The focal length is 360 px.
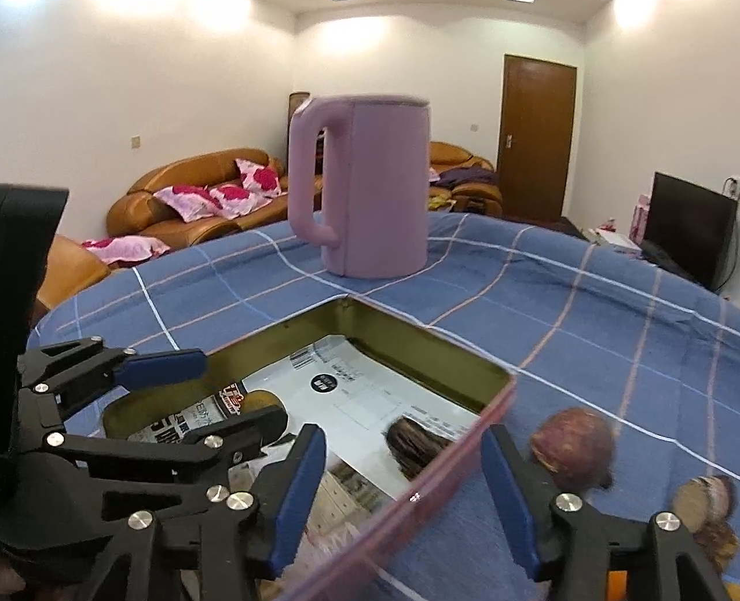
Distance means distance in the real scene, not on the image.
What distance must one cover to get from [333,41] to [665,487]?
495.9 centimetres

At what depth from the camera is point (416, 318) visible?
0.329 m

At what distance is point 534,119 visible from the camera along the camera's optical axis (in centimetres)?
348.0

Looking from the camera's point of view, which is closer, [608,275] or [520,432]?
[520,432]

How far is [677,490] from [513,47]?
180.48 inches

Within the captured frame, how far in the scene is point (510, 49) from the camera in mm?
3177

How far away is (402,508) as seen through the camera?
119 millimetres

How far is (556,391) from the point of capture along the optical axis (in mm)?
232

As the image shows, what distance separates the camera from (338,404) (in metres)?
0.229

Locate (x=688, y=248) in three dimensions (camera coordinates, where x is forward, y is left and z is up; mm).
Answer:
(1164, -1476, 302)

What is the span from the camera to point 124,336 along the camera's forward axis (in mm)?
293

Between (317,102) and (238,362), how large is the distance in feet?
0.838

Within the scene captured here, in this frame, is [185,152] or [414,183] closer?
[414,183]

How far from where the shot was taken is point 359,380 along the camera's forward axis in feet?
0.825

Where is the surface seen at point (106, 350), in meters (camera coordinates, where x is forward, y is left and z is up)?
(0.150, 0.142, -0.021)

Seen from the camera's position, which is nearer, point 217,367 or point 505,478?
point 505,478

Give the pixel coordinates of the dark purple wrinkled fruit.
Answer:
(418, 445)

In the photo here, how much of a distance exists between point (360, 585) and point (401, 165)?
0.377 meters
